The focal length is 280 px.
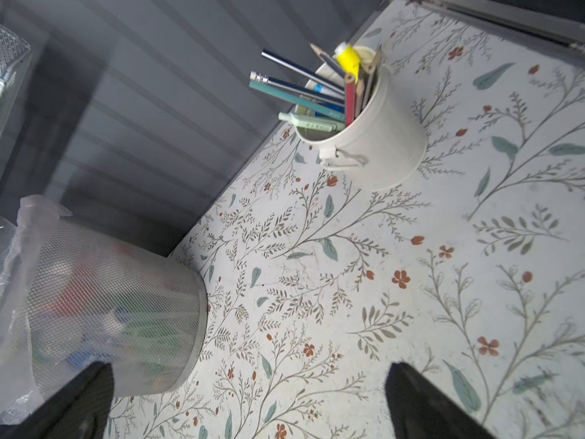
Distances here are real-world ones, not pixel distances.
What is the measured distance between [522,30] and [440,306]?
0.317 meters

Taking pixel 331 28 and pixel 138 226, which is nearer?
pixel 331 28

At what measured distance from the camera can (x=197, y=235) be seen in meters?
0.573

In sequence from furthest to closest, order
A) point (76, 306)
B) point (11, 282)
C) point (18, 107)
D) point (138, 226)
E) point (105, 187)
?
point (138, 226), point (105, 187), point (18, 107), point (76, 306), point (11, 282)

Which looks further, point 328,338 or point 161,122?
point 161,122

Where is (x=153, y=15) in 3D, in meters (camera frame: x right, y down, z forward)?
(-0.191, -0.263, 0.359)

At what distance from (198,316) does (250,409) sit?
6.36 inches

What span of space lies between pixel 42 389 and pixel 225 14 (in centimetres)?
51.9

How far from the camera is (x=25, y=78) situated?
0.340m

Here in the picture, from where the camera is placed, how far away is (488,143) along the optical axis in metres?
0.293

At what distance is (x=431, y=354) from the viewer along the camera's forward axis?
26.4cm

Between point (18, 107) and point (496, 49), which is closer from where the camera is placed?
point (496, 49)

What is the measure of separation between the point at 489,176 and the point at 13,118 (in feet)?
1.989

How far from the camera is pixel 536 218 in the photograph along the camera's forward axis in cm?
25.3

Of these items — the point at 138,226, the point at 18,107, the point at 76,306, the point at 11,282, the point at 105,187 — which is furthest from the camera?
the point at 138,226

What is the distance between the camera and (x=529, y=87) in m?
0.287

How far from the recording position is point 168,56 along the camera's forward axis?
1.304ft

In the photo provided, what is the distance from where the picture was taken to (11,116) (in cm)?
36.0

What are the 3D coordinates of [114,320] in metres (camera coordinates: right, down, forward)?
(-0.241, 0.128, 0.349)

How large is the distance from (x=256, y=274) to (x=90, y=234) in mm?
250

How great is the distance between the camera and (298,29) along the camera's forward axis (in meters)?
0.451

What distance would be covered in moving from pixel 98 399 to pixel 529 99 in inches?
14.53

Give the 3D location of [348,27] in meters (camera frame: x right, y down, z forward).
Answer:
(0.088, -0.297, 0.482)
